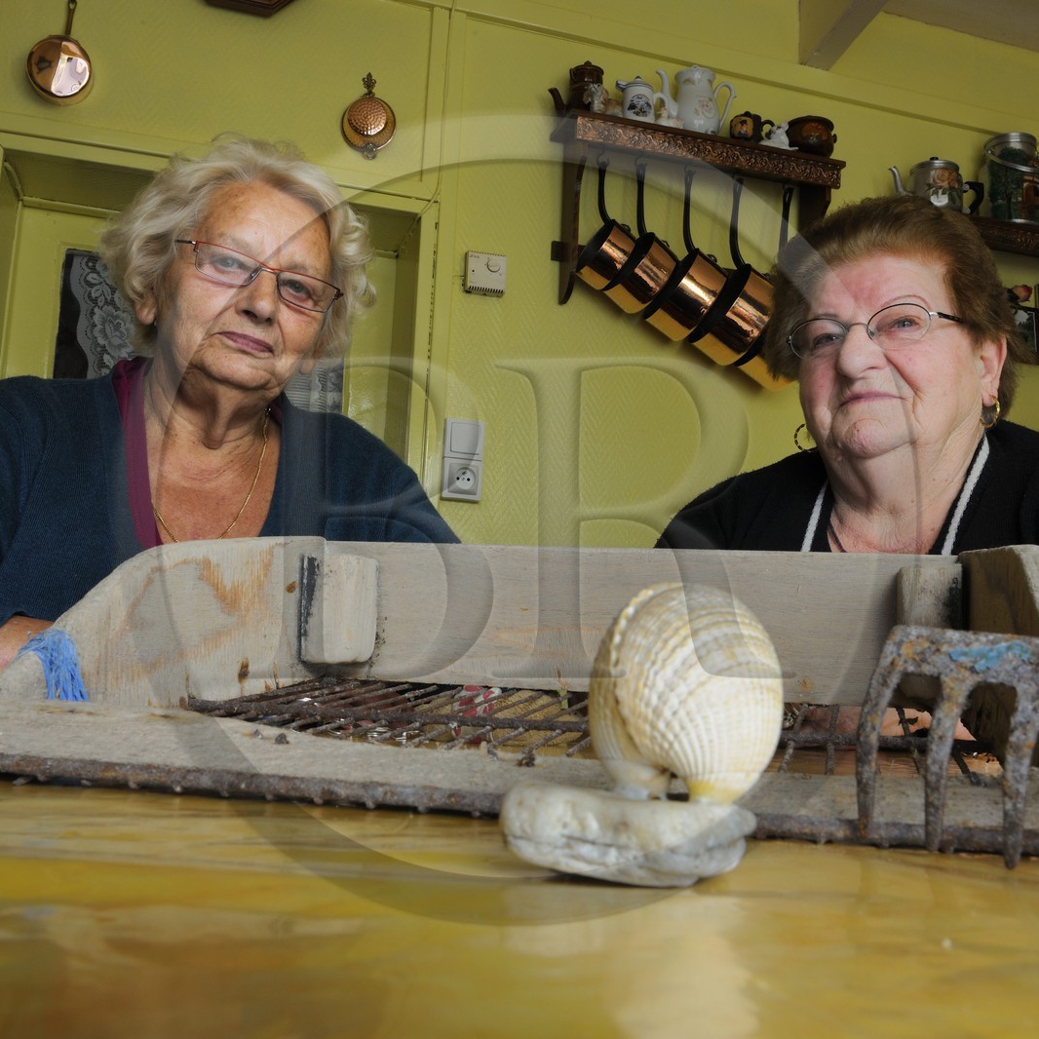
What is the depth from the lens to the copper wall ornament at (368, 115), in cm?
224.1
